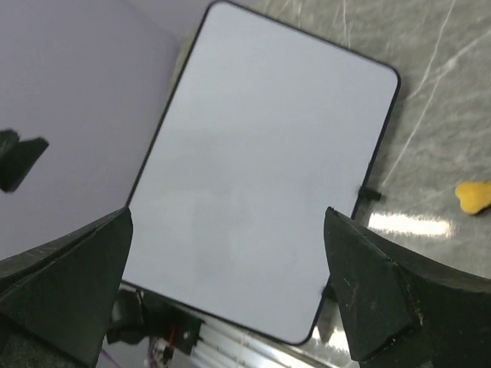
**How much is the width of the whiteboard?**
~287 millimeters

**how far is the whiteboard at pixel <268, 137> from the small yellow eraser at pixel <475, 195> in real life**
~254 millimeters

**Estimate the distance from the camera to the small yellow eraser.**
~378 millimeters

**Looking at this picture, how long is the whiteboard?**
~409 millimeters

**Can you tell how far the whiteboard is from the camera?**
~458 millimeters

